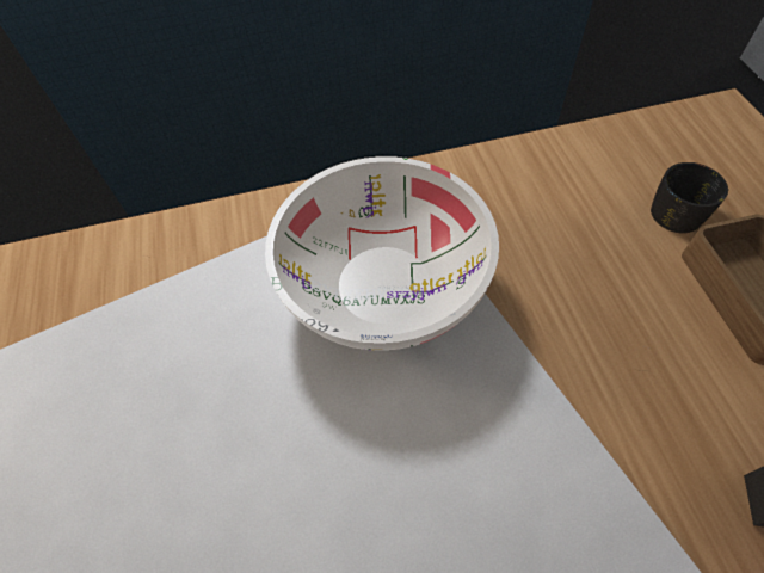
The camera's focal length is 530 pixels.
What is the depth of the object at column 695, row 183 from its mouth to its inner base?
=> 2.3 cm.
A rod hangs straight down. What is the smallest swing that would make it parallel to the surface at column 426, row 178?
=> 12 degrees.
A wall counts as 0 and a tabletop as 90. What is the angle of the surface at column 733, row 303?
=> 0 degrees.
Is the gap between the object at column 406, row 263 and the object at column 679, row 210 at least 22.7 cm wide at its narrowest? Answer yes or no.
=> No.
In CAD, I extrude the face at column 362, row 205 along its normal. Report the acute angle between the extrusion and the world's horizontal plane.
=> 39 degrees.
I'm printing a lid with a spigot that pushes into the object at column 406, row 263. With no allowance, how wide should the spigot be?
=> 10.5 cm.
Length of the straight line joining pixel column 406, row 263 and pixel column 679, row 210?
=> 15.3 cm.
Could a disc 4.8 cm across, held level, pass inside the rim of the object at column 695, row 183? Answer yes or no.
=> No.
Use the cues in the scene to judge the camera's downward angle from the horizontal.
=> 57 degrees.
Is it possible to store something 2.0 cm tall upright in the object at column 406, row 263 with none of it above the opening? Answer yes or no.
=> Yes.
